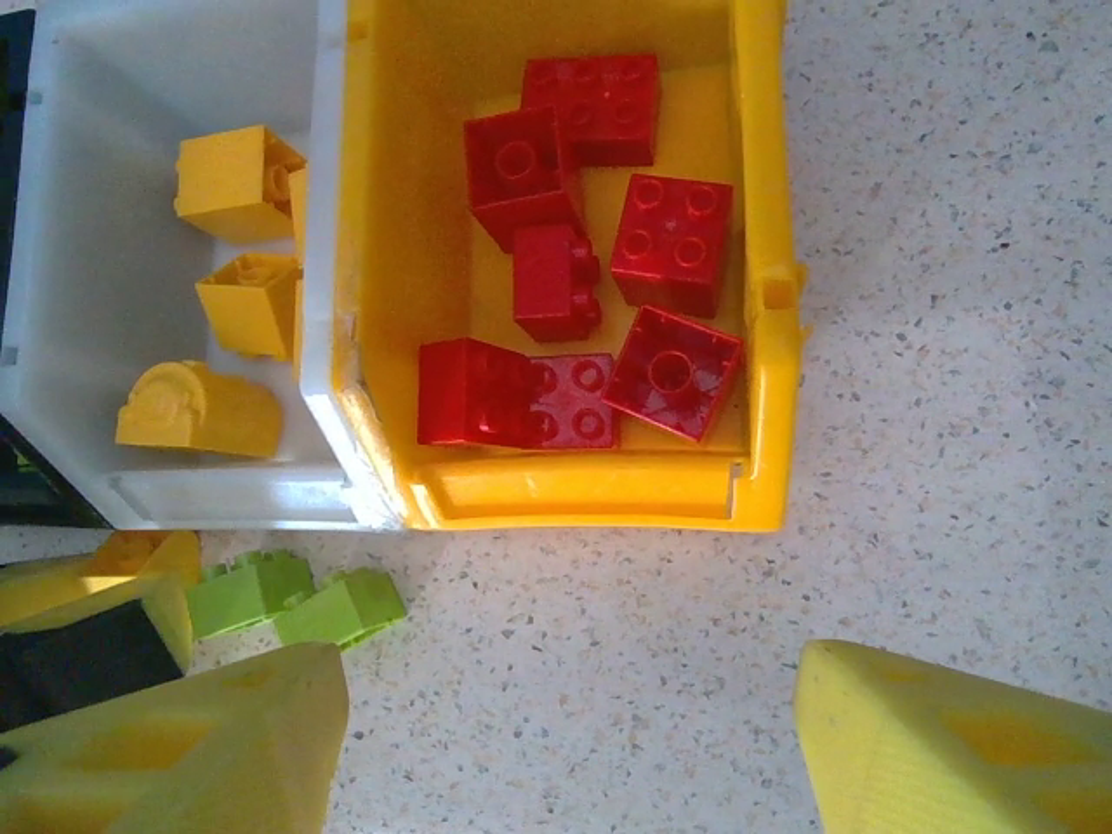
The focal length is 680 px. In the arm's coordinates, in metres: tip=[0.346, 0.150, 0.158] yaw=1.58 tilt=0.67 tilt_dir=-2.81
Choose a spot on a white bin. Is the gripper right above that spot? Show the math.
White bin: pixel (132, 77)
Where the gripper would land: (670, 594)
Gap right in the image ≈ -0.182 m
Gap up in the image ≈ 0.187 m
Image right, in the arm's axes = (cos(yaw), sin(yaw)) = (cos(1.58), sin(1.58)) = (-0.009, 1.000)
Image up, in the arm's axes = (-sin(yaw), cos(yaw)) = (-1.000, -0.009)
Move = gap right × image right + gap up × image up = -0.182 × (-0.009, 1.000) + 0.187 × (-1.000, -0.009) = (-0.185, -0.184) m
Goal = tip + move = (0.346, 0.150) + (-0.185, -0.184) = (0.161, -0.034) m
Length of the move = √((-0.185)² + (-0.184)²) = 0.261 m
Lined up (within 0.02 m)? 0.261 ≥ 0.02, so no
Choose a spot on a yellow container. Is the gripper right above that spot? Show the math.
Yellow container: pixel (423, 277)
Where the gripper would land: (670, 594)
Gap right in the image ≈ -0.070 m
Gap up in the image ≈ 0.102 m
Image right, in the arm's axes = (cos(yaw), sin(yaw)) = (cos(1.58), sin(1.58)) = (-0.009, 1.000)
Image up, in the arm's axes = (-sin(yaw), cos(yaw)) = (-1.000, -0.009)
Move = gap right × image right + gap up × image up = -0.070 × (-0.009, 1.000) + 0.102 × (-1.000, -0.009) = (-0.101, -0.071) m
Goal = tip + move = (0.346, 0.150) + (-0.101, -0.071) = (0.245, 0.079) m
Length of the move = √((-0.101)² + (-0.071)²) = 0.123 m
Lined up (within 0.02 m)? 0.123 ≥ 0.02, so no
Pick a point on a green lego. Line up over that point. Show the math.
Green lego: pixel (240, 595)
Where the gripper would land: (670, 594)
Gap right in the image ≈ -0.148 m
Gap up in the image ≈ 0.000 m
Image right, in the arm's axes = (cos(yaw), sin(yaw)) = (cos(1.58), sin(1.58)) = (-0.009, 1.000)
Image up, in the arm's axes = (-sin(yaw), cos(yaw)) = (-1.000, -0.009)
Move = gap right × image right + gap up × image up = -0.148 × (-0.009, 1.000) + 0.000 × (-1.000, -0.009) = (0.001, -0.148) m
Goal = tip + move = (0.346, 0.150) + (0.001, -0.148) = (0.347, 0.002) m
Length of the move = √(0.001² + (-0.148)²) = 0.148 m
Lined up before moving (within 0.02 m)? 0.148 ≥ 0.02, so no
